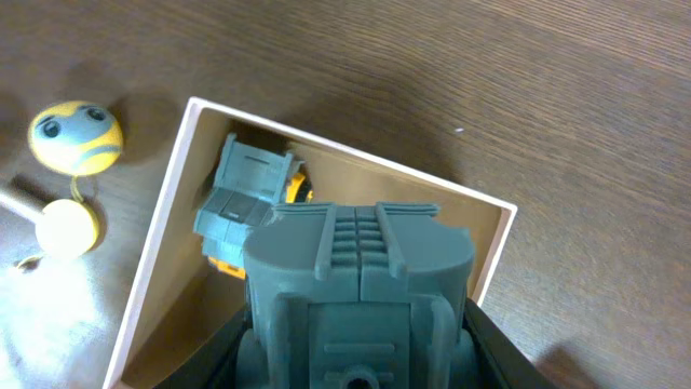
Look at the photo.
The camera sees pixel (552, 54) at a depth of 271 mm.
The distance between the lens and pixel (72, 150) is 258 mm.
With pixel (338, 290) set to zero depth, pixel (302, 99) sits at 226 mm.
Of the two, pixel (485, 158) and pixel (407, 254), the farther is pixel (485, 158).
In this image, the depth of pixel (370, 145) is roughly 287 mm.
